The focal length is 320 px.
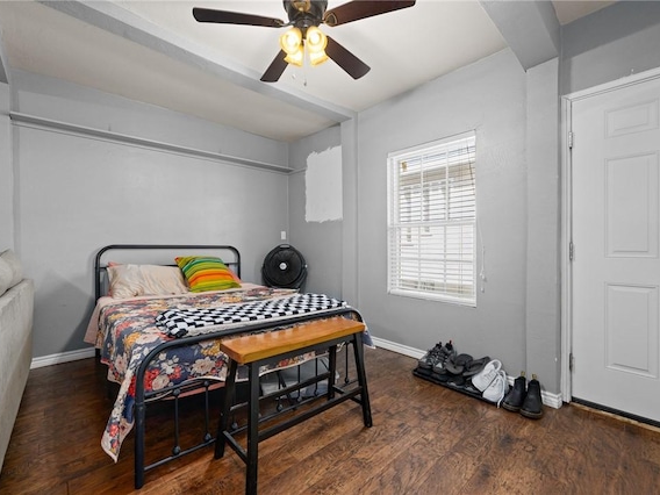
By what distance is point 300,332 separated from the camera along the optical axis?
5.54ft

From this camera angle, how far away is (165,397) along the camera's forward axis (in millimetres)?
1556

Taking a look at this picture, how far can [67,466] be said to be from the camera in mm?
1481

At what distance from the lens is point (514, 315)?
2451 millimetres

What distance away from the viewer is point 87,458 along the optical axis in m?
1.54

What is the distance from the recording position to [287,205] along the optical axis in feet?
15.0

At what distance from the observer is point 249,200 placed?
4150mm

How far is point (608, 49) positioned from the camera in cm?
205

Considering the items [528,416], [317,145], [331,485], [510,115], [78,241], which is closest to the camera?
[331,485]

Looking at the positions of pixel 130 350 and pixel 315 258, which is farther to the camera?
pixel 315 258

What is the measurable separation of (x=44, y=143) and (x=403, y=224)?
3382 millimetres

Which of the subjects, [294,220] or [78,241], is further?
[294,220]

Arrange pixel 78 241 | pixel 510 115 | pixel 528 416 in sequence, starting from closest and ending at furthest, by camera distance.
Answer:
1. pixel 528 416
2. pixel 510 115
3. pixel 78 241

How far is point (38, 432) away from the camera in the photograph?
1.72 metres

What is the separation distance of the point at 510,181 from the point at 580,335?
1.15 metres

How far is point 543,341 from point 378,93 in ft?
8.28

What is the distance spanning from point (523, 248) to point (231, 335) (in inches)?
83.6

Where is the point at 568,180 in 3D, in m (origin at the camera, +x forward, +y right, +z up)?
(2.18, 1.58, 0.44)

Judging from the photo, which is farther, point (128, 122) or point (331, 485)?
point (128, 122)

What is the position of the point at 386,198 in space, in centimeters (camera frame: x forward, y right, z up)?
(329, 57, 51)

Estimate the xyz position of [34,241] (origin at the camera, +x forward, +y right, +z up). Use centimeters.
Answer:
(270, -261, 6)

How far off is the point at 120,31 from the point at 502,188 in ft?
9.45

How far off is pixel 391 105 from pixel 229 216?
7.47 ft
